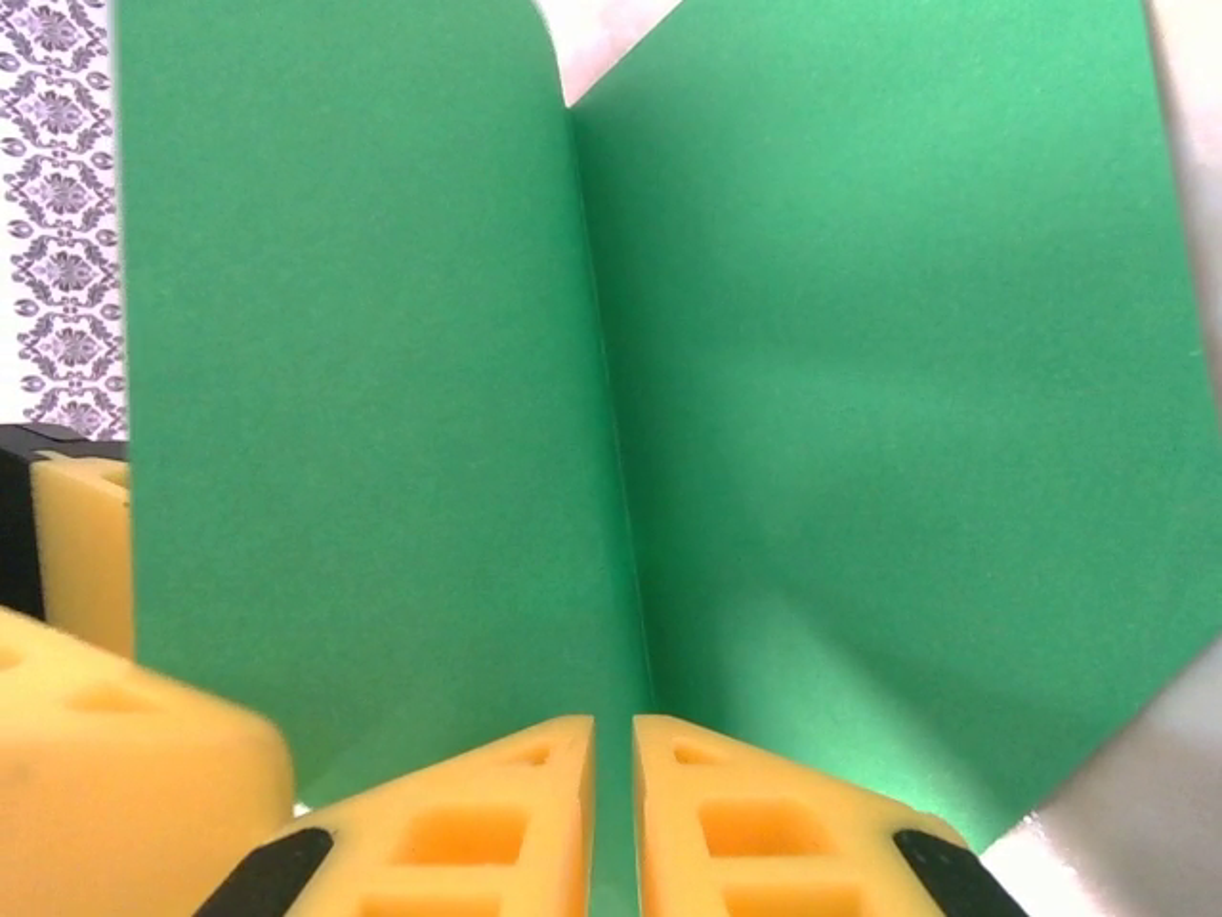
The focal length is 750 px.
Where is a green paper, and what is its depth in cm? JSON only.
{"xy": [888, 247], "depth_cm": 9.5}
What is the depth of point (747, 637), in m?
0.12
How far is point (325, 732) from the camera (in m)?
0.08
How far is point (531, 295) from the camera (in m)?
0.12
